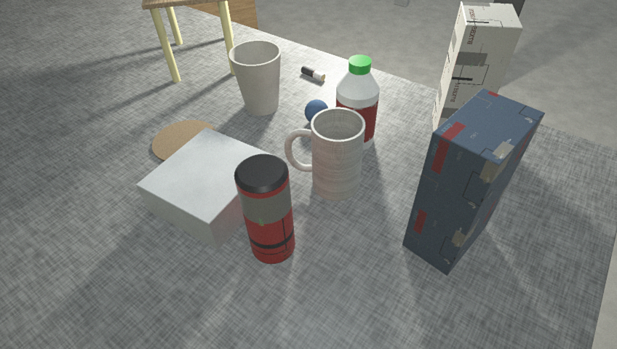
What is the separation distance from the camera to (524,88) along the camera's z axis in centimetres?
173.9

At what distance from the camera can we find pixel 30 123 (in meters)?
0.65

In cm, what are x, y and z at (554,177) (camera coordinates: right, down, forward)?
(34.3, 0.4, 53.0)

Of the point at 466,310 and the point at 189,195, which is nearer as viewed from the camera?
the point at 466,310

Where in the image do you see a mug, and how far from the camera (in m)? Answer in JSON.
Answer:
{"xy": [332, 155], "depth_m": 0.450}

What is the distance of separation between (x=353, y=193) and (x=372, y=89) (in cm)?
14.2

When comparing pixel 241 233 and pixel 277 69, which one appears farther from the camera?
pixel 277 69

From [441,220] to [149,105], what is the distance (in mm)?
536

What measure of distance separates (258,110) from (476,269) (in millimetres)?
403

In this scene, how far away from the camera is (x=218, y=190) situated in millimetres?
458

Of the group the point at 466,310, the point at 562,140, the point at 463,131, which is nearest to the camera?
the point at 463,131

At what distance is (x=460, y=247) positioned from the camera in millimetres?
388

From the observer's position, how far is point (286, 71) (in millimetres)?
740

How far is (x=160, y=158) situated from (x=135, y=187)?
0.196 ft

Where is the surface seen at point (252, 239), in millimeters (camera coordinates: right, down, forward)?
(-62, 72, 419)

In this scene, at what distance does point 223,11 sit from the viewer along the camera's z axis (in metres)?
0.65

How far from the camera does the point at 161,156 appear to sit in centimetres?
57.4

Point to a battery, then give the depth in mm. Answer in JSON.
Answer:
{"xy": [313, 73], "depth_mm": 711}

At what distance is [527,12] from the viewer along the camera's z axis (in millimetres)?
2282

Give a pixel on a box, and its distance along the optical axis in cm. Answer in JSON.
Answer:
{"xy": [476, 55], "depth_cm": 48.0}
